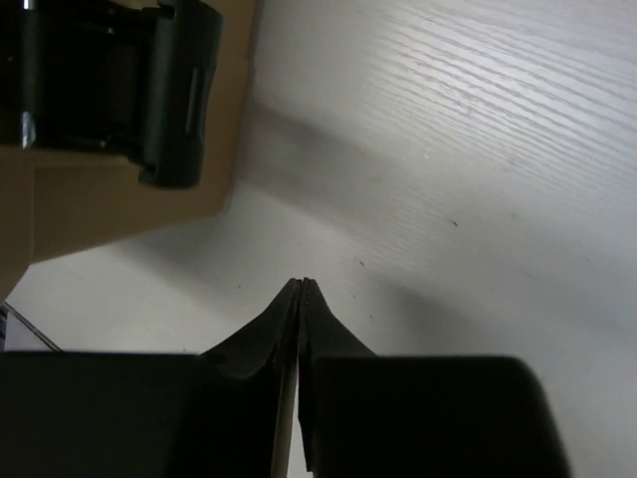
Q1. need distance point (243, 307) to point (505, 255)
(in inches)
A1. Approximately 7.2 in.

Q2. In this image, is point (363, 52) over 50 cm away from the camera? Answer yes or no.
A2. No

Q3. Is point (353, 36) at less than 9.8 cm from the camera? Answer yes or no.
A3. No

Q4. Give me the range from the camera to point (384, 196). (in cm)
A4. 23.4 cm.

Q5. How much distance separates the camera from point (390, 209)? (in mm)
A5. Looks like 234 mm.

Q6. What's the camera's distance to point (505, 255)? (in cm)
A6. The depth is 21.3 cm.

